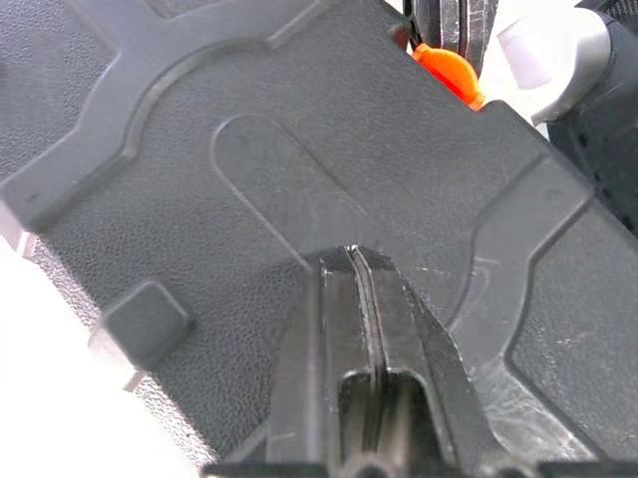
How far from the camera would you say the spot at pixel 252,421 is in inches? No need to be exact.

3 inches.

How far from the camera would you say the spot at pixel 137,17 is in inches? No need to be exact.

5 inches.

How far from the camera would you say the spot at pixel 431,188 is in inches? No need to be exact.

5 inches.

